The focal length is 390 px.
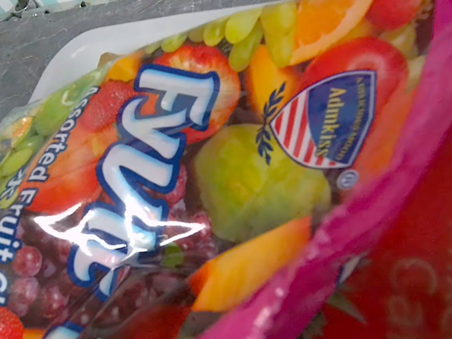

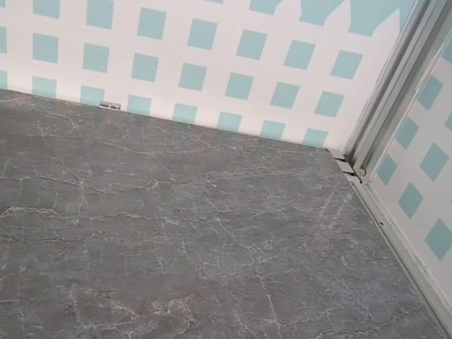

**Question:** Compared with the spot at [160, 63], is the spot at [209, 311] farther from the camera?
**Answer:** nope

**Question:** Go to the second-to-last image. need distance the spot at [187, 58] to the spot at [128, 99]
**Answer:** The distance separating the spot at [187, 58] and the spot at [128, 99] is roughly 1.0in.

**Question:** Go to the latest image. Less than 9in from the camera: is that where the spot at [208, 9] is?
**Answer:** nope

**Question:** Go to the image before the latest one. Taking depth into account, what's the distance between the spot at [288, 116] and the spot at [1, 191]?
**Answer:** The straight-line distance between the spot at [288, 116] and the spot at [1, 191] is 4.2in.

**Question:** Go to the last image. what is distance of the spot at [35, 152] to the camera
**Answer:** The spot at [35, 152] is at a depth of 13.6in.

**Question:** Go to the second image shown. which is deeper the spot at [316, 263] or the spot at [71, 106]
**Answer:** Between the spot at [316, 263] and the spot at [71, 106], the greater distance from the camera belongs to the spot at [71, 106].

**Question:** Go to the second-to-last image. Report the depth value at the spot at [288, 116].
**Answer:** Measured from the camera, the spot at [288, 116] is 4.7in away.

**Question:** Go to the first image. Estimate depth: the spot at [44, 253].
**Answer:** From where the picture was taken, the spot at [44, 253] is about 4.7in away.

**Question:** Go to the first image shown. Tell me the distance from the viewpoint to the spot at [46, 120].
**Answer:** The camera is separated from the spot at [46, 120] by 6.1in.

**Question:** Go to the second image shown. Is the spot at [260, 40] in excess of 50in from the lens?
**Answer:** nope

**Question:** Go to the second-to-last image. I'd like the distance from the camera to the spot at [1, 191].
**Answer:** The camera sees the spot at [1, 191] at a depth of 5.4in.

